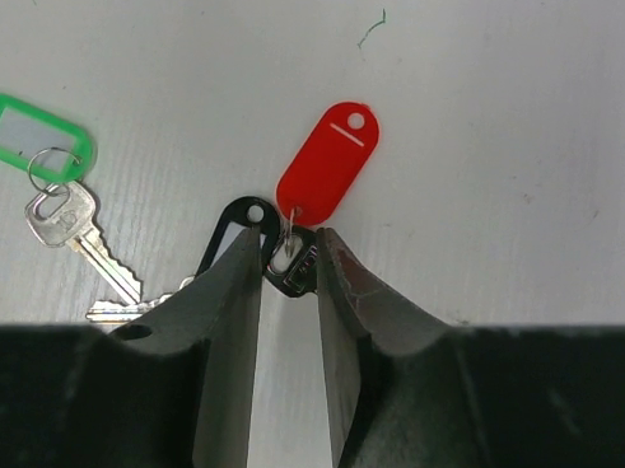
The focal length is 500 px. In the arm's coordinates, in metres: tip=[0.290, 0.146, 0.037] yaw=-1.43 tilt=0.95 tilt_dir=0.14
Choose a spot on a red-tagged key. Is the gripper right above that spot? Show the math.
Red-tagged key: at (327, 162)
Spot straight below the gripper: (289, 233)
Gap right in the picture ≈ 0.014 m
Gap up in the picture ≈ 0.025 m
Picture right, in the arm's axes = (cos(yaw), sin(yaw)) = (cos(-1.43), sin(-1.43)) = (0.140, -0.990)
Picture up, in the arm's axes = (-sin(yaw), cos(yaw)) = (0.990, 0.140)
Move = gap right × picture right + gap up × picture up = 0.014 × (0.140, -0.990) + 0.025 × (0.990, 0.140) = (0.027, -0.010) m
Goal = tip + move = (0.290, 0.146) + (0.027, -0.010) = (0.317, 0.136) m
Length of the move = √(0.027² + (-0.010)²) = 0.029 m
Lined up (within 0.02 m)? 0.029 ≥ 0.02, so no
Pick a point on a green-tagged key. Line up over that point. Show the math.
Green-tagged key: at (24, 135)
Spot straight below the gripper: (289, 233)
Gap right in the picture ≈ -0.095 m
Gap up in the picture ≈ 0.035 m
Picture right, in the arm's axes = (cos(yaw), sin(yaw)) = (cos(-1.43), sin(-1.43)) = (0.140, -0.990)
Picture up, in the arm's axes = (-sin(yaw), cos(yaw)) = (0.990, 0.140)
Move = gap right × picture right + gap up × picture up = -0.095 × (0.140, -0.990) + 0.035 × (0.990, 0.140) = (0.021, 0.099) m
Goal = tip + move = (0.290, 0.146) + (0.021, 0.099) = (0.311, 0.245) m
Length of the move = √(0.021² + 0.099²) = 0.101 m
Lined up already (within 0.02 m)? 0.101 ≥ 0.02, so no
